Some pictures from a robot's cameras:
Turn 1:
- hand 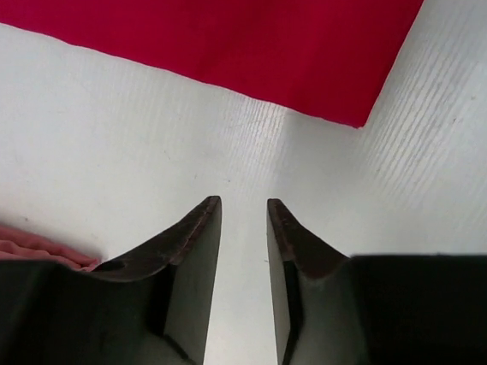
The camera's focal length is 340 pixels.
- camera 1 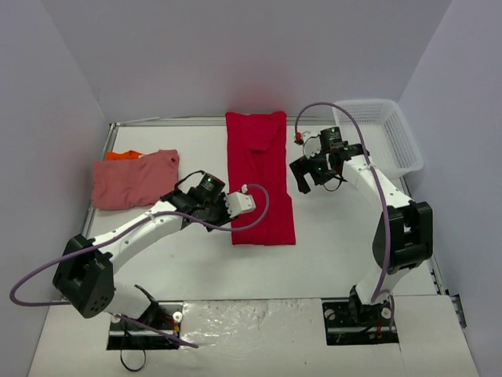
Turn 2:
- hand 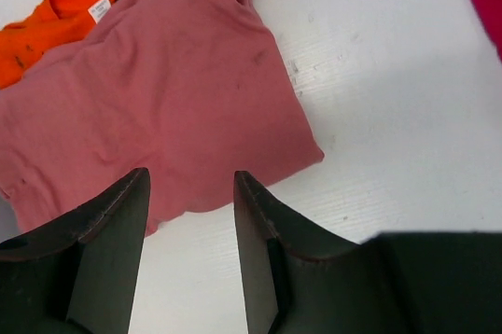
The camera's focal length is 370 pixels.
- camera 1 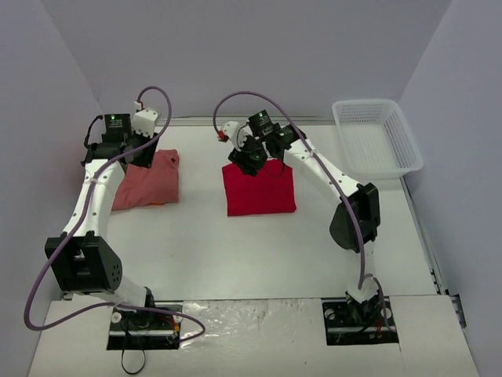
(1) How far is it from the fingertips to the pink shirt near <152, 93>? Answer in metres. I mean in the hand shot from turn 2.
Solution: 0.188 m
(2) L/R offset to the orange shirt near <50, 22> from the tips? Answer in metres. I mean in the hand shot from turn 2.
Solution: Left 0.147 m
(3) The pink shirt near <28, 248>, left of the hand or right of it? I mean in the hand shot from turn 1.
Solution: Left
